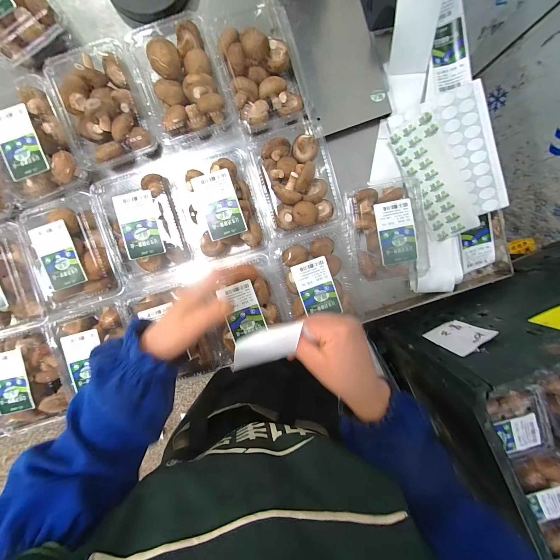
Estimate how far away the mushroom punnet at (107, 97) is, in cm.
41.6
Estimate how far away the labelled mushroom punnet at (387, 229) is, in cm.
44.1
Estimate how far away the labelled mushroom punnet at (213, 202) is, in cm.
42.6
